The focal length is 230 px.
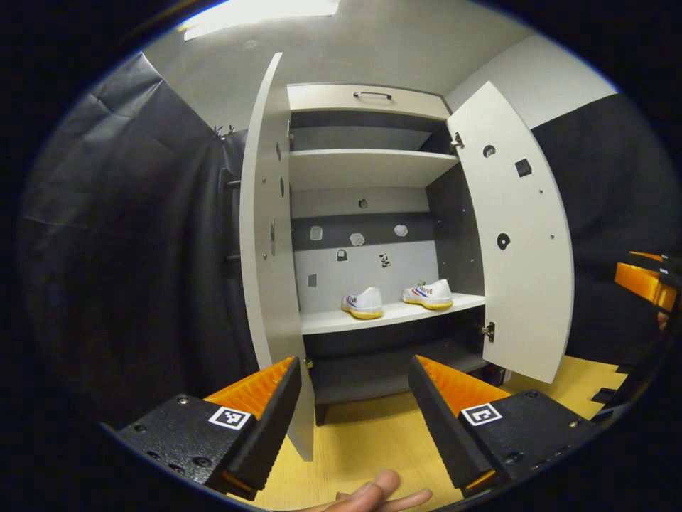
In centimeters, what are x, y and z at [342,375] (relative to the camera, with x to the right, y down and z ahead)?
(0.1, 35.5, 52.2)

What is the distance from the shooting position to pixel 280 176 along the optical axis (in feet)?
1.107

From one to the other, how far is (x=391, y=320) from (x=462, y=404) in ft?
1.247

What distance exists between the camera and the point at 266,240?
0.236 meters

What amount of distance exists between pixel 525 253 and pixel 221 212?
1079 mm

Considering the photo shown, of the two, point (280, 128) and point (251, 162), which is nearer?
point (251, 162)

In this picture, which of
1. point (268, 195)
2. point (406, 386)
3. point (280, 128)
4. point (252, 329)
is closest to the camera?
point (252, 329)

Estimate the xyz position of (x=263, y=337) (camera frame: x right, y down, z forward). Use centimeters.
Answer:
(-7.0, 8.2, 18.3)

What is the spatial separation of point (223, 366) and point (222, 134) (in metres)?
1.290

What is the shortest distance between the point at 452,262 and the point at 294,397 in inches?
25.20

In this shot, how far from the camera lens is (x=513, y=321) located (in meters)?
0.368

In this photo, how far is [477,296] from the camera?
512 mm

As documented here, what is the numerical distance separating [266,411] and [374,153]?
1.886 feet

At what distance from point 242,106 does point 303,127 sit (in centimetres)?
93.3

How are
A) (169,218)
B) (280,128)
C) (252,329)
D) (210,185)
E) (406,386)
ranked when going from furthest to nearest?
(210,185) → (169,218) → (406,386) → (280,128) → (252,329)

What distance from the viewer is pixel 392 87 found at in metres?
0.512

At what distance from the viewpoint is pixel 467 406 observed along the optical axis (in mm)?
69

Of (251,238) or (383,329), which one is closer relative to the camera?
(251,238)

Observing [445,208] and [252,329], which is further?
[445,208]

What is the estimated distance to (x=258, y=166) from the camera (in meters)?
0.209

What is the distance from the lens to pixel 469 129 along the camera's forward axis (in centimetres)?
43.0

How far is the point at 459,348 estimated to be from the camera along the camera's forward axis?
56.0 centimetres

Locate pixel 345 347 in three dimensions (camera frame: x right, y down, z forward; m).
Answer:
(0.012, 0.327, 0.664)
